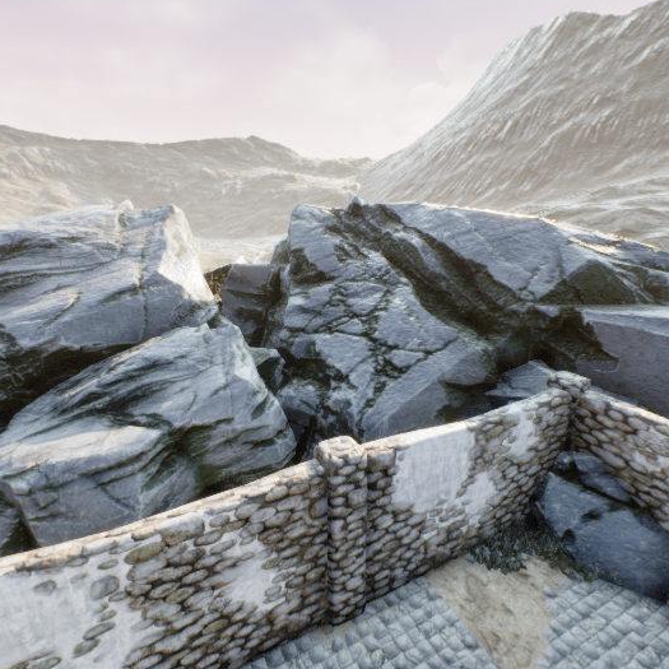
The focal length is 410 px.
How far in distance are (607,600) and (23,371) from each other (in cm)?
1510

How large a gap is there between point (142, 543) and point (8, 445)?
6961 mm

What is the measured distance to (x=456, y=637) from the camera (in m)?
7.22

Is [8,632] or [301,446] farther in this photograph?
[301,446]

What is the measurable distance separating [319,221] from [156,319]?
294 inches

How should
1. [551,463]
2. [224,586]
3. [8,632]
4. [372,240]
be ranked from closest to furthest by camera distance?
1. [8,632]
2. [224,586]
3. [551,463]
4. [372,240]

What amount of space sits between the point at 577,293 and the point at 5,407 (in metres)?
17.1

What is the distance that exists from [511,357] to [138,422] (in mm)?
10019

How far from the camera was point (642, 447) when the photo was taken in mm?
8300

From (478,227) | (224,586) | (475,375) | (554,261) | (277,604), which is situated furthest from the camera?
(478,227)

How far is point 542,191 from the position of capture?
64.6 m

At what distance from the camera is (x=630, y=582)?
26.6ft

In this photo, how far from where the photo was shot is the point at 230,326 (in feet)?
41.7

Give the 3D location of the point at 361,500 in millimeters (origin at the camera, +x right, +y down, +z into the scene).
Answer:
(442, 2704, 6887)

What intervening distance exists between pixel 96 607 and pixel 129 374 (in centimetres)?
661

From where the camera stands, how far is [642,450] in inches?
327

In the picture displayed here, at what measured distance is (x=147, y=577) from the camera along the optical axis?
5.65 m

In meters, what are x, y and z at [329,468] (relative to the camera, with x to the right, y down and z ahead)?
(-0.08, 2.07, 6.50)

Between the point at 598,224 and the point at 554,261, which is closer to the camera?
the point at 554,261

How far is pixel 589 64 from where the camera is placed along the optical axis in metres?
74.8

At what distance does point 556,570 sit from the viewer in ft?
27.8

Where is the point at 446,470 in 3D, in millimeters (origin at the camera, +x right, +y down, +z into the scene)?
(2133, 2562, 7914)

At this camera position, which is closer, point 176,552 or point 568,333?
point 176,552
